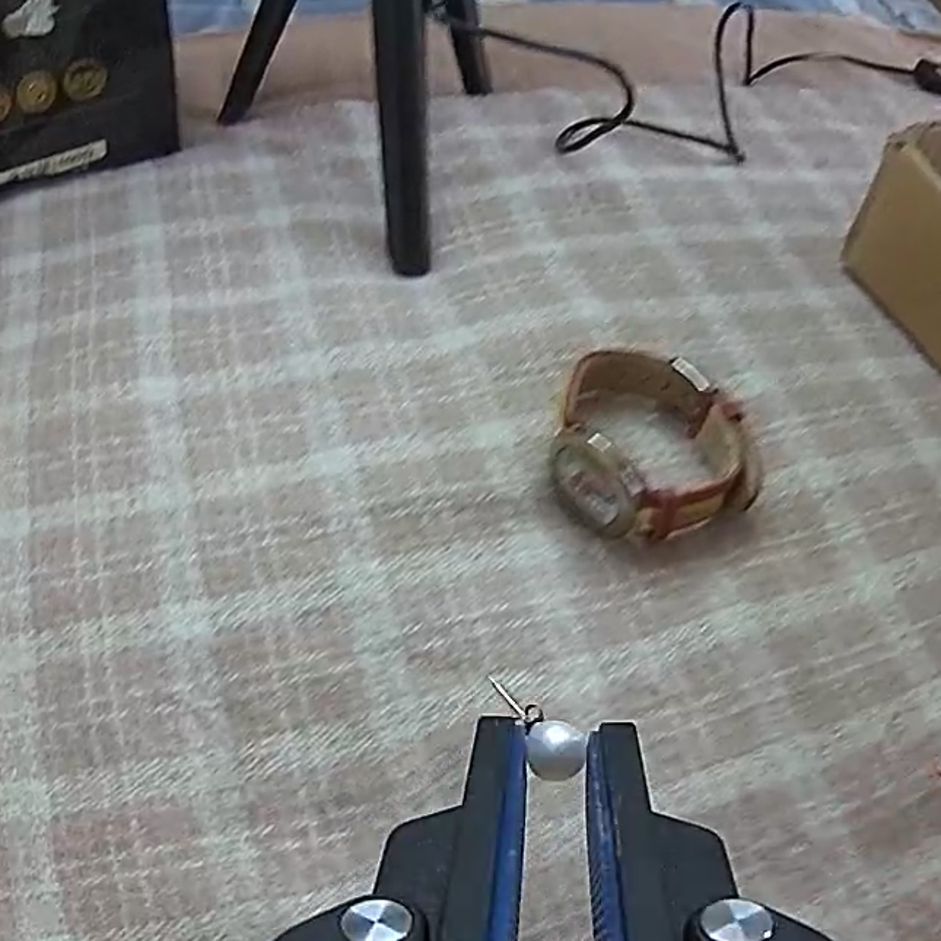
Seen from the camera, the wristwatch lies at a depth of 24.2 cm.
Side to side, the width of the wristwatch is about 5.8 cm.
